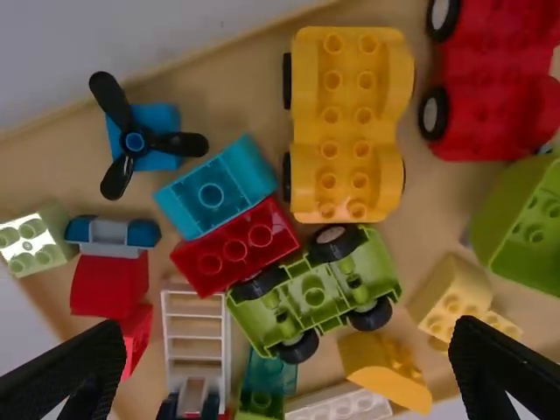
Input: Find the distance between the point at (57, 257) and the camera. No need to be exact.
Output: Roughly 19 cm.
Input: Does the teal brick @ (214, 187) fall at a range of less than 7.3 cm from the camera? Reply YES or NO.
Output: NO.
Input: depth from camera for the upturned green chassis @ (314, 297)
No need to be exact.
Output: Roughly 20 cm.
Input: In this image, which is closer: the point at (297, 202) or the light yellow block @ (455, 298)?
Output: The point at (297, 202).
